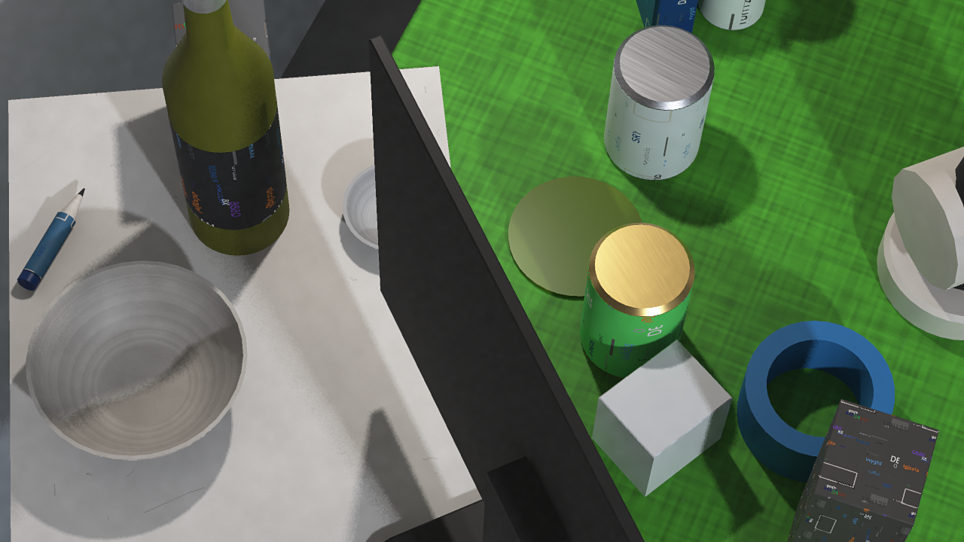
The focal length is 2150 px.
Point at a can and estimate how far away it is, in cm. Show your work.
Pixel: (635, 296)
Edge pixels: (584, 293), (687, 307)
Size in the image = √((687 - 584)² + (307 - 293)²) = 104 px
True size ≈ 7.2 cm
Distance from the camera = focal length · true size / size in the image = 2150 · 7.2 / 104 = 148.8 cm
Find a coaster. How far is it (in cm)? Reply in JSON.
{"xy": [565, 230], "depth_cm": 162.6}
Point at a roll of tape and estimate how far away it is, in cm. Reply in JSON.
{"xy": [809, 352], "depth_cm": 155.7}
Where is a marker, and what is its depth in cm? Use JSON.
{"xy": [50, 245], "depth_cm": 159.6}
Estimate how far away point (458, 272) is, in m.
1.234
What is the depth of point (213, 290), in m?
1.544
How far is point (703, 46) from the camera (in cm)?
158.0
